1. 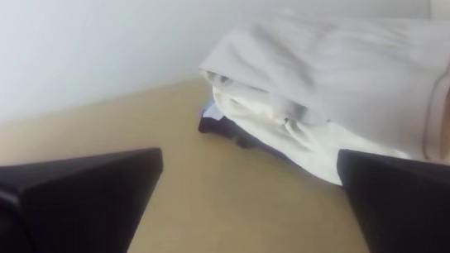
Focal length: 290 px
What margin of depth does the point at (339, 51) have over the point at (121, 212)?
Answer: 12.9 centimetres.
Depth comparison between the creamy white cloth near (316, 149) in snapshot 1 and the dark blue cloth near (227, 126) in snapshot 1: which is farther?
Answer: The dark blue cloth.
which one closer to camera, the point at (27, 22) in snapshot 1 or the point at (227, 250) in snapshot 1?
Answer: The point at (227, 250) in snapshot 1.
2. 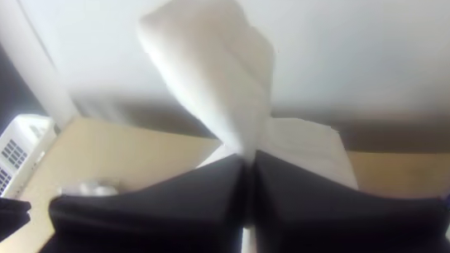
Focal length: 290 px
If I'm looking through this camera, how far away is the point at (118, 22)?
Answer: 70.2 centimetres.
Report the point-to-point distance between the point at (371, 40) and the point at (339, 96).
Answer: 16.3 centimetres.
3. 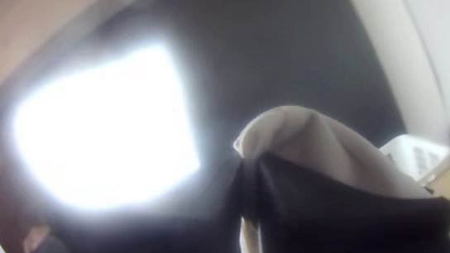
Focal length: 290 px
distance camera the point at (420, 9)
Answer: 89.3 centimetres.
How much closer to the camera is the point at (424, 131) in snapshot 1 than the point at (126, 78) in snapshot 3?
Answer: 97.8 centimetres.
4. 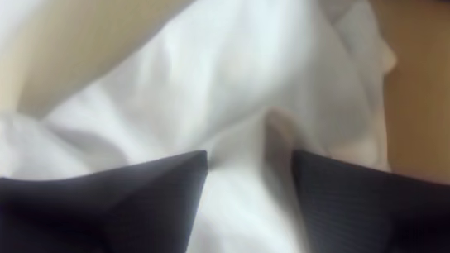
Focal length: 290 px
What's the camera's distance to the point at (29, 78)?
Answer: 38.7 centimetres.
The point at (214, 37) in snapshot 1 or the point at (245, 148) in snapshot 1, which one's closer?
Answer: The point at (245, 148) in snapshot 1.
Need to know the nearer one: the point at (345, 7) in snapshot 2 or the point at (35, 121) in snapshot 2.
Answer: The point at (345, 7) in snapshot 2.
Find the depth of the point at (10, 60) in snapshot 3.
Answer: 141.2 centimetres.
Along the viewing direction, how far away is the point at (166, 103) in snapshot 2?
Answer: 88.7 centimetres.
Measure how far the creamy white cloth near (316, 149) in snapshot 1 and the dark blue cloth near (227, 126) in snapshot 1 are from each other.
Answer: 14.0 centimetres.
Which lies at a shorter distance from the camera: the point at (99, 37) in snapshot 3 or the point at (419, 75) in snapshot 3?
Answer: The point at (419, 75) in snapshot 3.
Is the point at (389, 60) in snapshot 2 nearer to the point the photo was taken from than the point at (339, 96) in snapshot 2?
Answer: Yes.
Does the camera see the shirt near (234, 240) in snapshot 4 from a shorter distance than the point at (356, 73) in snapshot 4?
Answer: No.
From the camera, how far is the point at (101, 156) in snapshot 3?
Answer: 118.1 centimetres.
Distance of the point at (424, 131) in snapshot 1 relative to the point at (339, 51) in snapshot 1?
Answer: 10.8 centimetres.
